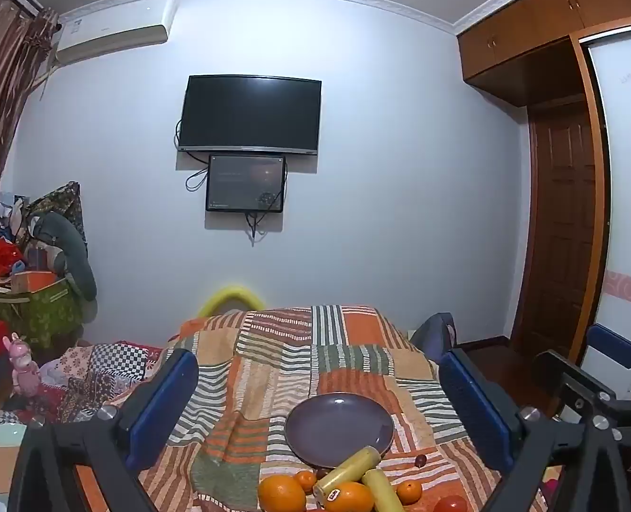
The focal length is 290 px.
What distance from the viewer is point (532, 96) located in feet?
4.861

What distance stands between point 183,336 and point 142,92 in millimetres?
1406

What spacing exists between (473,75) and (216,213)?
1.920m

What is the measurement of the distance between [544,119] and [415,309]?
6.034 feet

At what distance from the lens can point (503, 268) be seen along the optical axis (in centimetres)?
194.2

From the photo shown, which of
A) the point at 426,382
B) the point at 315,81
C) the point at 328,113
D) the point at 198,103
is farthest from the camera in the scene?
the point at 328,113

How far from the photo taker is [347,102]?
151.3cm

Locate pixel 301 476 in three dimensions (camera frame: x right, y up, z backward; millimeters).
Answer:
(-22, -312, -325)

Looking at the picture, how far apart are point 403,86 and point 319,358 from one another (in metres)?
1.675

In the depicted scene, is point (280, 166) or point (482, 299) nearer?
point (280, 166)

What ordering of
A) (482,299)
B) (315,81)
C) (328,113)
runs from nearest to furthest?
(315,81) → (328,113) → (482,299)

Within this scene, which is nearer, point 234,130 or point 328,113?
point 234,130

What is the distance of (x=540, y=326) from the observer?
5.478 feet

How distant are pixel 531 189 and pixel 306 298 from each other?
75.65 inches

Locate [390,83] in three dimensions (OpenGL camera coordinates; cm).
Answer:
(45.6, 107.8, -154.0)

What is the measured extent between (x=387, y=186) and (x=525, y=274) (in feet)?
4.501

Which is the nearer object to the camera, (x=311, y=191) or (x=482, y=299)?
(x=311, y=191)

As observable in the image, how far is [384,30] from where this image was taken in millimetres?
1471

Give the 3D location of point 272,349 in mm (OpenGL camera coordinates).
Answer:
(-112, -244, -726)

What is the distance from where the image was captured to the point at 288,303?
1619 mm

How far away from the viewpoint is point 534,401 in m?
1.252

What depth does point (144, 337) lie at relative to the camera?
146.5 centimetres

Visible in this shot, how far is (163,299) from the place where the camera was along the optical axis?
146.3 centimetres
